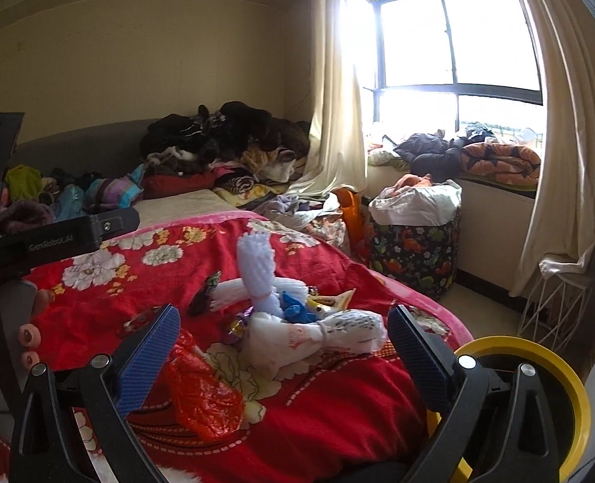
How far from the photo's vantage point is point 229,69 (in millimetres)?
2146

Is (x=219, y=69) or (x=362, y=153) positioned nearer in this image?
(x=362, y=153)

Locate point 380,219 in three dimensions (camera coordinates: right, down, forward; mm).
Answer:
(423, -110, 1254)

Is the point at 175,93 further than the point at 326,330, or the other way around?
the point at 175,93

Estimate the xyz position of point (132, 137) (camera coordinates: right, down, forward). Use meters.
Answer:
(-1.450, -0.922, 1.764)

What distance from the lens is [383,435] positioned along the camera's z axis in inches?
8.04

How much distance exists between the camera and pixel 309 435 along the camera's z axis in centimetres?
18.5

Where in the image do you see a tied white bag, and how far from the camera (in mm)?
(327, 333), 264 mm

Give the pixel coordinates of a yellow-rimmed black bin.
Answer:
[563, 407]

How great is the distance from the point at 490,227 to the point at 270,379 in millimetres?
1469

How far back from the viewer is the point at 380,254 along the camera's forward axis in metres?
1.356

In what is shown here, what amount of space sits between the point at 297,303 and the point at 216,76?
8.615ft

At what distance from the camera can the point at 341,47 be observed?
4.962 ft

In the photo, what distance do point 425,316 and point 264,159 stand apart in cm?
164.2

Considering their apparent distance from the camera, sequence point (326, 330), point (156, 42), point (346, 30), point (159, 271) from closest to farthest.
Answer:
point (326, 330) < point (159, 271) < point (346, 30) < point (156, 42)

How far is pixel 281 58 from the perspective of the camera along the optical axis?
2.388 meters

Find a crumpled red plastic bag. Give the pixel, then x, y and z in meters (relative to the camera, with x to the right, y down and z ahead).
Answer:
[199,391], at (-0.087, 0.138, 0.190)

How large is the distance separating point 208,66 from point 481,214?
105.35 inches

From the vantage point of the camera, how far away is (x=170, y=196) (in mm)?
1446

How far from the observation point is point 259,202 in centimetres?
181.3
